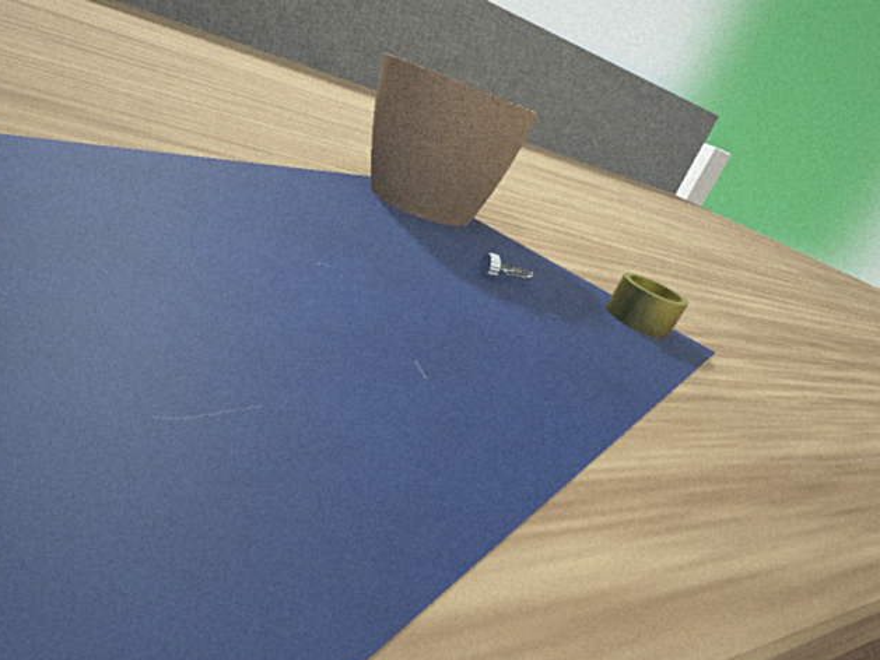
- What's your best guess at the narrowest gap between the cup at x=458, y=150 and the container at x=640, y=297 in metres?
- roughly 0.093 m
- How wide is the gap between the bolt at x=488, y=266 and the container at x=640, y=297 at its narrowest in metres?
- roughly 0.048 m
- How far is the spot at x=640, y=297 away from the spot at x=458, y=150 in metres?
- roughly 0.123 m
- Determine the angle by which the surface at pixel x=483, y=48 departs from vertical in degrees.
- roughly 0°
